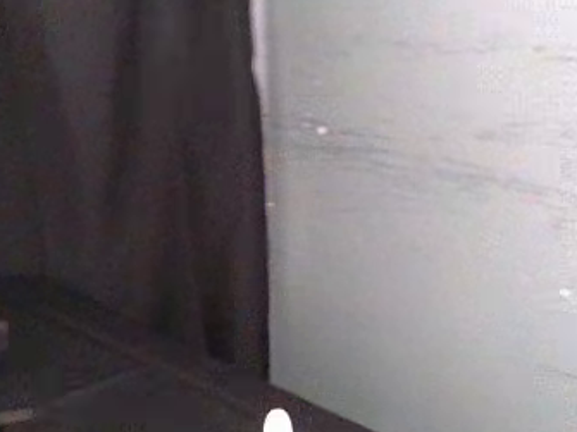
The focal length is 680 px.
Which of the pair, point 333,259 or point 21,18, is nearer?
point 21,18

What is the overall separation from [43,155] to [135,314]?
264 mm

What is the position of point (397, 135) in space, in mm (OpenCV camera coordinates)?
(128, -97, 828)

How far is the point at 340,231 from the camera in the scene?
914mm

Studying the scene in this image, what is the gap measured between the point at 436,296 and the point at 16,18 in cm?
61.0

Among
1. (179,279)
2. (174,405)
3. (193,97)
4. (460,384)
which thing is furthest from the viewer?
(179,279)

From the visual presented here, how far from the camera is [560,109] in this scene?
2.305ft

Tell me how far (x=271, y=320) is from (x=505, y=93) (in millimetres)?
484

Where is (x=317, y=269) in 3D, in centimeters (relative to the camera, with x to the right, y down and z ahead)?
(3.9, 7.5, 95.2)

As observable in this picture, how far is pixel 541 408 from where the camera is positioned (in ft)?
2.560

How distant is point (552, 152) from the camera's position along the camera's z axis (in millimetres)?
717

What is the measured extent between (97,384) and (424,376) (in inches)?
17.30

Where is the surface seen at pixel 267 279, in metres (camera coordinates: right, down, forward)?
(-0.031, 0.092, 0.981)

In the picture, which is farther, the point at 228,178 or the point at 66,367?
the point at 228,178

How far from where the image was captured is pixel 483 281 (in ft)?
2.607

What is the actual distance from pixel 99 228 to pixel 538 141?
558mm

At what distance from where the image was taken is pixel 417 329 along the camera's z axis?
34.07 inches

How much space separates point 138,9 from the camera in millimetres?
859

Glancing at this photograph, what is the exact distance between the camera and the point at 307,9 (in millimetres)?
874

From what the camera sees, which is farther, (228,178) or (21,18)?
(228,178)

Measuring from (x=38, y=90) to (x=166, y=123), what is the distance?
0.558ft

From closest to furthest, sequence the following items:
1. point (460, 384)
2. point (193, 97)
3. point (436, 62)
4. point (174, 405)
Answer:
point (174, 405)
point (436, 62)
point (460, 384)
point (193, 97)

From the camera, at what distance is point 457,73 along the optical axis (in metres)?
0.763
